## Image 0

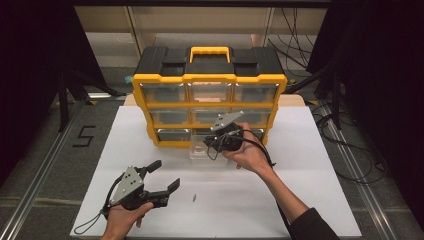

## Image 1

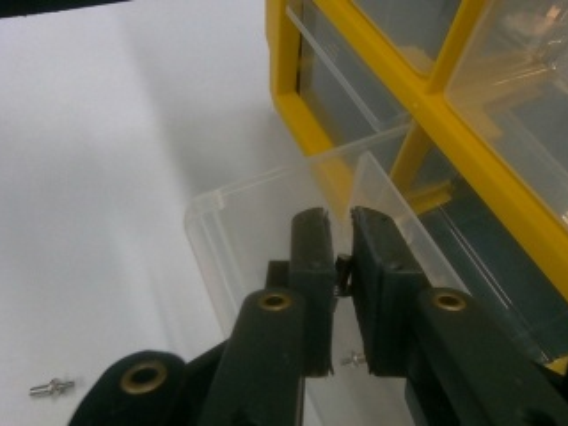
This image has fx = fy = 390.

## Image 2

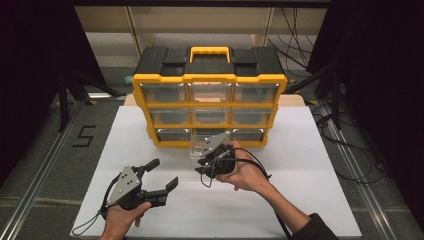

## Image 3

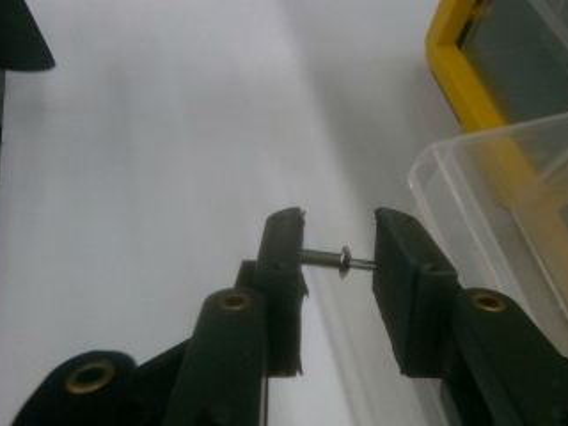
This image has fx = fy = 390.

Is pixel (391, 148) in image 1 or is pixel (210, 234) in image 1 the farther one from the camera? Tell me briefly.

I think pixel (391, 148) in image 1.

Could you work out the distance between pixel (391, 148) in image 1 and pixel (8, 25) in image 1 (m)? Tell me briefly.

Roughly 0.373 m.

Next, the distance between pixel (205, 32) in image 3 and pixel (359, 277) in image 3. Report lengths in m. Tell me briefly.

Somewhere around 0.216 m.

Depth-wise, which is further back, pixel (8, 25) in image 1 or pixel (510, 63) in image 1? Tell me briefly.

That's pixel (8, 25) in image 1.

